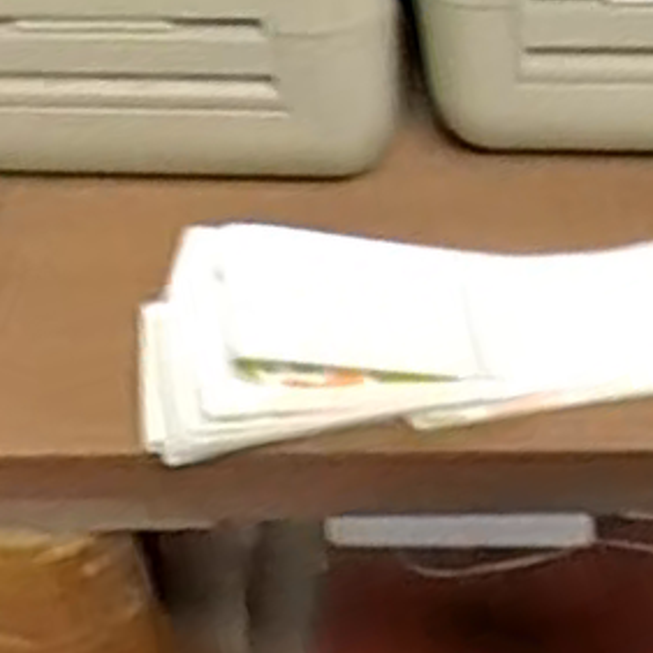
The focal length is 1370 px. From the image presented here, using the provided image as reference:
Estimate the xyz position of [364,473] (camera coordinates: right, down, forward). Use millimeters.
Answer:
(15, 55, 529)

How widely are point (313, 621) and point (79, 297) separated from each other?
76.3 cm

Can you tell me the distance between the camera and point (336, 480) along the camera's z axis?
0.535 meters

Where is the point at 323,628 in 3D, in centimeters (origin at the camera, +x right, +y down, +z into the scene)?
(-0.1, 25.6, 121.7)

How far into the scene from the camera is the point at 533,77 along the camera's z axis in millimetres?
477

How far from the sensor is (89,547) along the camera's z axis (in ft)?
1.856

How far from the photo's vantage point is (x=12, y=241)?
530 millimetres

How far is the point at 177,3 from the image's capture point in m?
0.453

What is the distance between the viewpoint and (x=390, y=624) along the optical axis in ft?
3.943

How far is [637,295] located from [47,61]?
223mm

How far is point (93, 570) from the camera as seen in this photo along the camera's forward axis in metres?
0.570

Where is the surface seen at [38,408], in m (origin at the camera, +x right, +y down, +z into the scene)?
(-0.097, 0.027, 0.480)

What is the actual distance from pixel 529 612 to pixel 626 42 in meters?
0.860

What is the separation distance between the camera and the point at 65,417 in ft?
1.557

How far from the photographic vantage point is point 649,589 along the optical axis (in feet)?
4.246

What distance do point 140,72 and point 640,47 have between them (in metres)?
0.175

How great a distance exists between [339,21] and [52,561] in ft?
0.776
